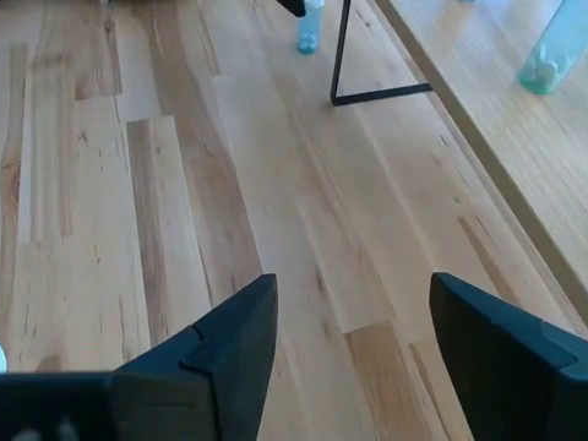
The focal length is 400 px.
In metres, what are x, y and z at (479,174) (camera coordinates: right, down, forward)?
(0.184, -0.045, 0.379)

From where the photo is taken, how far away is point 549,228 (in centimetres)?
17.2

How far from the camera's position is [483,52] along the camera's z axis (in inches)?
9.39

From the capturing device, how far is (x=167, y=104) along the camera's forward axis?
405 mm

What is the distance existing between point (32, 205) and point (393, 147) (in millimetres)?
323

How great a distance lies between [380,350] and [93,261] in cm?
22.7

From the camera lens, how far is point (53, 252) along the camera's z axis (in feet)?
1.039

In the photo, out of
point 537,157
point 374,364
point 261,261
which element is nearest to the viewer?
point 537,157

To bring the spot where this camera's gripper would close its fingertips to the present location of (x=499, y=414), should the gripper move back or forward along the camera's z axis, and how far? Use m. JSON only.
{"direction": "back", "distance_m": 0.037}

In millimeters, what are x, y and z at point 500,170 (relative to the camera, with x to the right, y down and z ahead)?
(105, -25, 193)

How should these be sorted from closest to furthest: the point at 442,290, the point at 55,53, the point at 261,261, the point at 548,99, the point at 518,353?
1. the point at 518,353
2. the point at 442,290
3. the point at 548,99
4. the point at 261,261
5. the point at 55,53

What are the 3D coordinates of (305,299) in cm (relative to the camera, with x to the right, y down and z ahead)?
(1.0, 6.1, 30.6)

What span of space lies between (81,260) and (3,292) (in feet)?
0.176

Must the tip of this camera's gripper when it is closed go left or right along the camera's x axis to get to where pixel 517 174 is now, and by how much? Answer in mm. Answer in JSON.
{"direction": "right", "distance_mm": 92}

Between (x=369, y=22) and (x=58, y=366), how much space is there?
485mm

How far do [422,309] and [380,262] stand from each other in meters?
0.049

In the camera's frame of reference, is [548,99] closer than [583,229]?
No

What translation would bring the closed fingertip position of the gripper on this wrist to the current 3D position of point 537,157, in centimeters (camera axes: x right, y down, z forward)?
(10.7, -5.1, 8.7)

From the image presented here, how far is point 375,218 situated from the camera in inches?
13.66

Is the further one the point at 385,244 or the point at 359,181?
the point at 359,181

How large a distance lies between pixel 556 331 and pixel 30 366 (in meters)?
0.311

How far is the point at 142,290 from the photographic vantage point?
304 millimetres

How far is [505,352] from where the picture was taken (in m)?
0.068

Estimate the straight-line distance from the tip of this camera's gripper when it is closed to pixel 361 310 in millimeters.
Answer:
204

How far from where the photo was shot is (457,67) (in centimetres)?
22.9

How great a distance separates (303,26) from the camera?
436 mm

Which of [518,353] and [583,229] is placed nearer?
[518,353]
